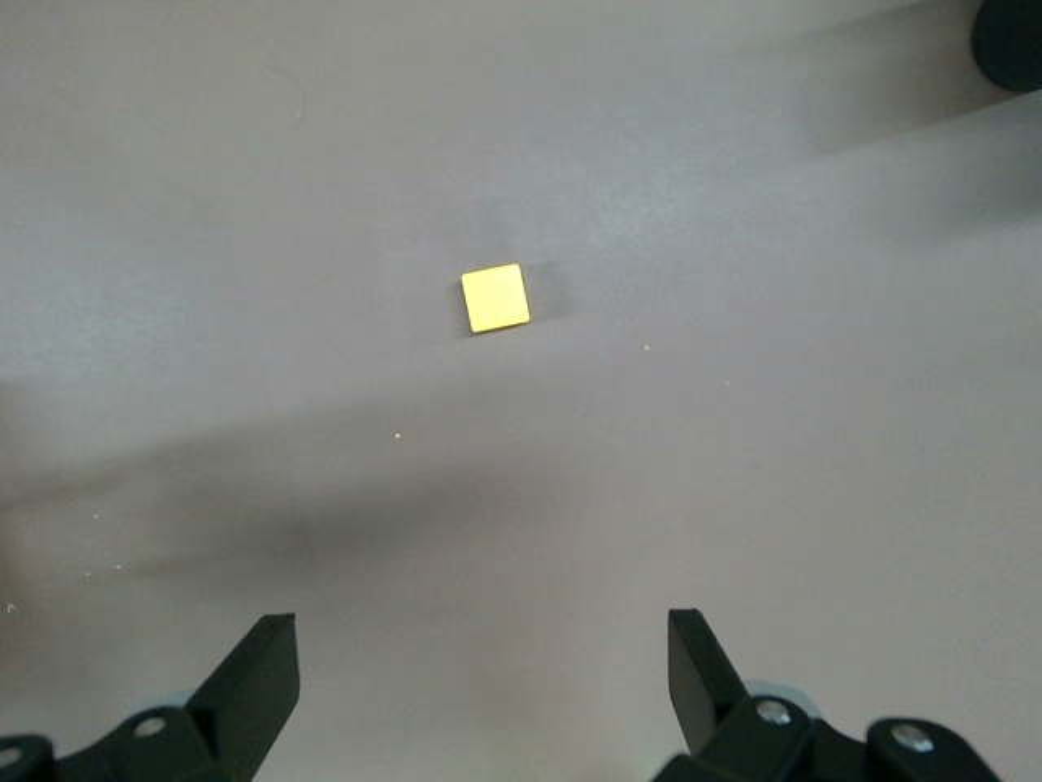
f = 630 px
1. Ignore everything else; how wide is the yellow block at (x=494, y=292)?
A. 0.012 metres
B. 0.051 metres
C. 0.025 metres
B
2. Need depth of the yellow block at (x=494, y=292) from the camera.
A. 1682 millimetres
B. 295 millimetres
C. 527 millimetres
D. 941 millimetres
C
